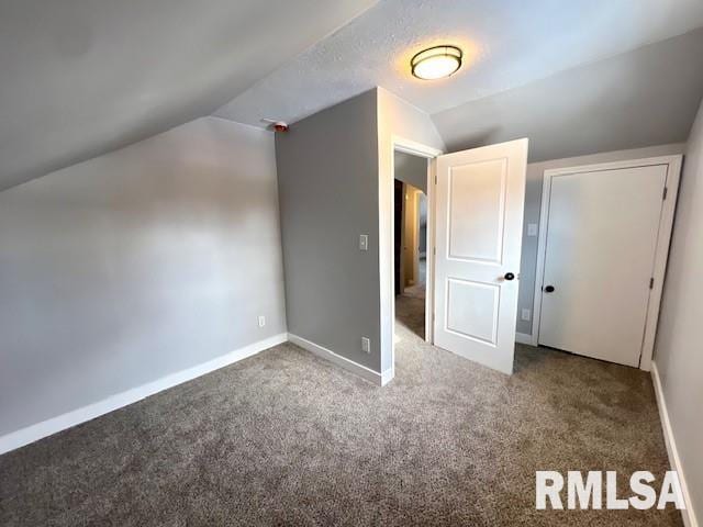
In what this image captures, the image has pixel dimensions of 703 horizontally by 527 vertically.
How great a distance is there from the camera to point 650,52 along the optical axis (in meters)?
1.65

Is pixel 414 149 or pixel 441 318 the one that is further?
pixel 441 318

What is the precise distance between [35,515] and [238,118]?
2.78m

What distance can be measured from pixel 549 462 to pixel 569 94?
2380 millimetres

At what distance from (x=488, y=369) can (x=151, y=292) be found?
2.88 meters

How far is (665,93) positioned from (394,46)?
1822mm

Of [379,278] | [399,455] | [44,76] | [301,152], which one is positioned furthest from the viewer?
[301,152]

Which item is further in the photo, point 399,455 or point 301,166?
point 301,166

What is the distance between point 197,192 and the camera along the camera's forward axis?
2.42 metres

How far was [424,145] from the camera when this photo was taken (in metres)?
2.54

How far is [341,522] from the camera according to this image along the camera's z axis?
4.26 feet

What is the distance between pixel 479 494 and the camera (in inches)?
55.1

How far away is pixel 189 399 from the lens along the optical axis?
222cm

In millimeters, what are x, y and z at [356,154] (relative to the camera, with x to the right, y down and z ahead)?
(38, -848, 2217)

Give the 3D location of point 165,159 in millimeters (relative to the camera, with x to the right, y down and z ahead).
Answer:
(-1457, -812, 2236)

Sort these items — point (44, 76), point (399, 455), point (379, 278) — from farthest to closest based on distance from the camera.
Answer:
point (379, 278) → point (399, 455) → point (44, 76)

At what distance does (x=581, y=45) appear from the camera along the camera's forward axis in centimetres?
160

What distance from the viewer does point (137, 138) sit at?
1.97 m

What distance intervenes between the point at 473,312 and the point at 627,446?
4.06 ft

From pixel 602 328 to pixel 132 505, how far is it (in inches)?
143

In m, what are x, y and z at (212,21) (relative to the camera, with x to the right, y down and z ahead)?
(-0.44, -0.77, 0.90)

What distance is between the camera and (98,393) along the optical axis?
6.77 ft

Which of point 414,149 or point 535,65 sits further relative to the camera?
point 414,149
